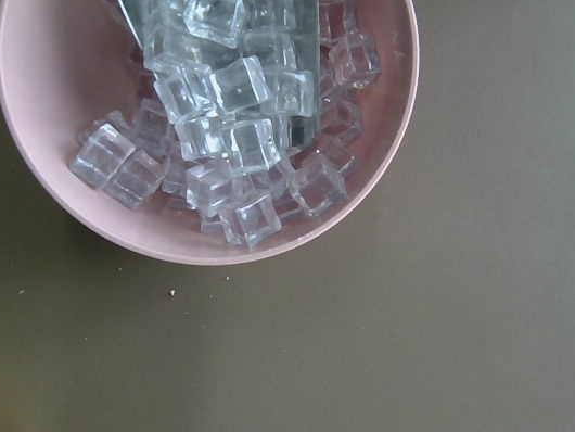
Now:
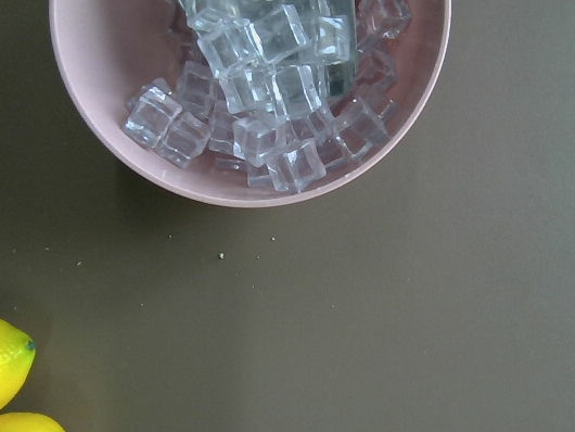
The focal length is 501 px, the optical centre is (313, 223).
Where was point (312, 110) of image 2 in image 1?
[270, 166]
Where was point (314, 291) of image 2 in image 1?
[266, 334]
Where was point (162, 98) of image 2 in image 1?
[114, 136]
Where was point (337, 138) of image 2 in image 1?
[295, 194]
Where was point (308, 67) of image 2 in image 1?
[268, 121]
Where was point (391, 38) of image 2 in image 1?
[359, 88]
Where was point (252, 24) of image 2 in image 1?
[212, 74]
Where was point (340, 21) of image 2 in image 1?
[304, 76]
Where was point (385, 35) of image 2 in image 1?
[353, 85]
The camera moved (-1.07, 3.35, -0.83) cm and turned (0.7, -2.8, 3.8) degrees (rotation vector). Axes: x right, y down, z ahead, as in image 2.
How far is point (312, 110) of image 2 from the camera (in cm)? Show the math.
In image 1: (270, 166)
Lens distortion: small
Without the rotation = (270, 166) rotated by (-0.7, 2.8, -3.8) degrees = (291, 175)
Disparity in y = 175 - 110 = 65 px
Pixels from centre = 175 - 223 = -48 px
Depth = (focal length × move down - pixels from centre × move ahead) / disparity = (501 × 3.35 - (-48) × (-0.83)) / 65 = (1678.35 - 39.84) / 65 = 1638.51 / 65 = 25.2 cm
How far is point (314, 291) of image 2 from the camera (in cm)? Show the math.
In image 1: (266, 334)
Lens distortion: small
Without the rotation = (266, 334) rotated by (-0.7, 2.8, -3.8) degrees = (298, 342)
Disparity in y = 342 - 291 = 51 px
Pixels from centre = 342 - 223 = 119 px
Depth = (focal length × move down - pixels from centre × move ahead) / disparity = (501 × 3.35 - 119 × (-0.83)) / 51 = (1678.35 - (-98.77)) / 51 = 1777.12 / 51 = 34.8 cm
